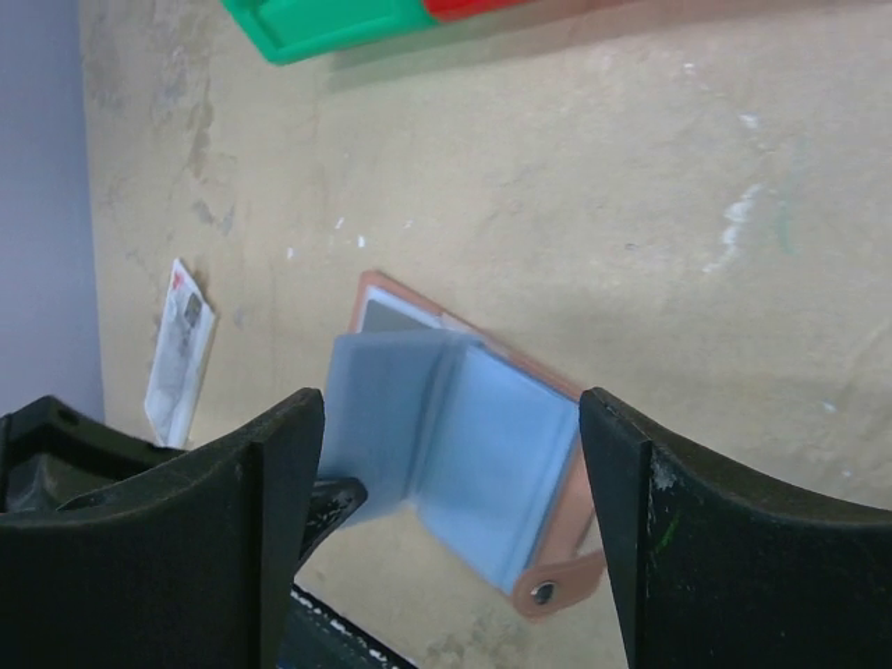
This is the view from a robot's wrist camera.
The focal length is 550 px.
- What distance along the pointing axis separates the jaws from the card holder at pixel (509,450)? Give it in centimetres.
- 2.6 cm
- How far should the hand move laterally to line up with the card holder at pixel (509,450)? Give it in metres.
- right by 0.024 m
